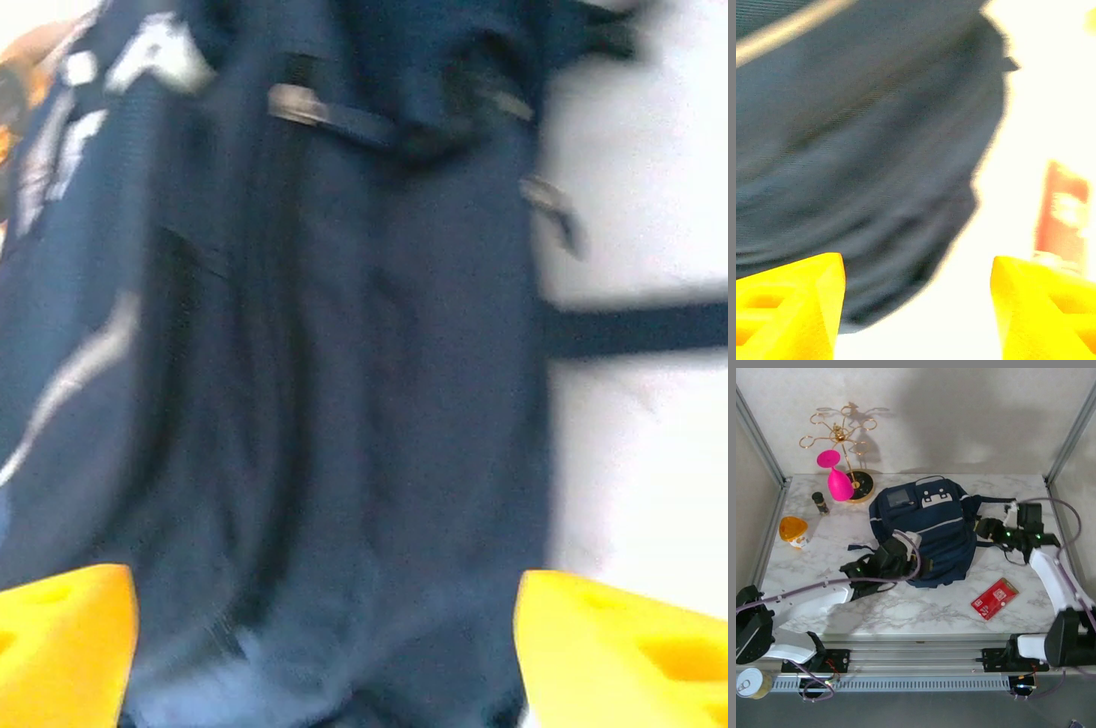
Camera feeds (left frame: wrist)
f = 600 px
Input: How far apart are the fingertips and the dark strap at (673, 326)? A rough figure will do.
Output: 19 centimeters.
